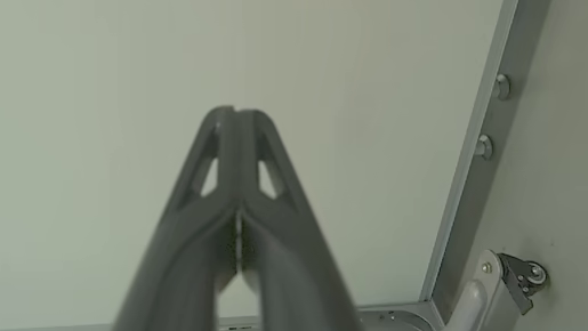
farther from lens, the surface at (383, 34) or the surface at (529, 172): the surface at (529, 172)
distance camera to the surface at (450, 303): 105.4 centimetres
the surface at (143, 85) depth (from camera): 68.1 centimetres
distance from camera to the surface at (391, 11): 69.1 centimetres
